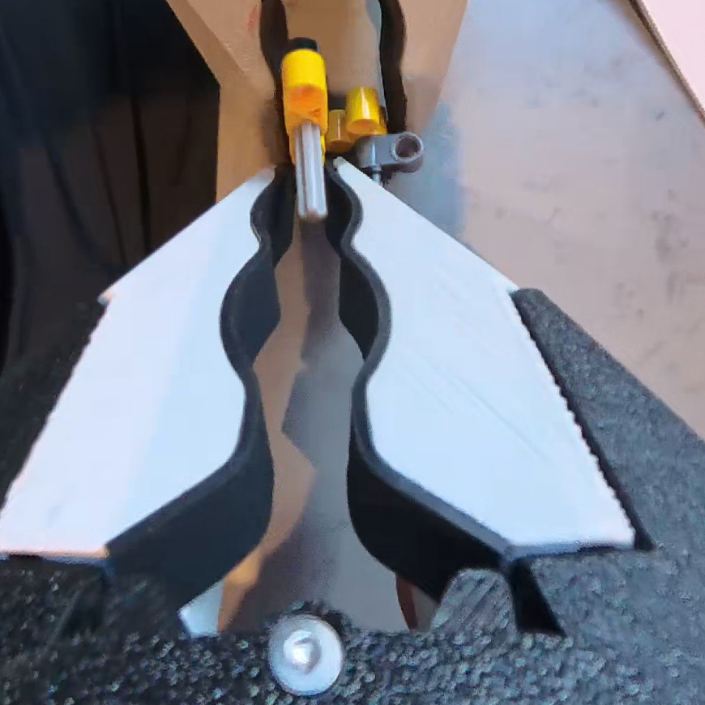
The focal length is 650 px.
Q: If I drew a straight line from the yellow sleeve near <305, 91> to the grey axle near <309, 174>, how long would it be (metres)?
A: Approx. 0.016 m.
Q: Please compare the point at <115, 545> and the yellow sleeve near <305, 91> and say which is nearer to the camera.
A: The point at <115, 545>.
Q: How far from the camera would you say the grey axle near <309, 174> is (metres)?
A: Approx. 0.116 m.
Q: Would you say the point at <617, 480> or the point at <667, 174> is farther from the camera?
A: The point at <667, 174>.
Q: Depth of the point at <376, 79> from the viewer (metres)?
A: Approx. 0.157 m.
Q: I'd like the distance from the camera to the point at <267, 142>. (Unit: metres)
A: Approx. 0.147 m.
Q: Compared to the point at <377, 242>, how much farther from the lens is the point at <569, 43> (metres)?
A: Approx. 0.048 m.
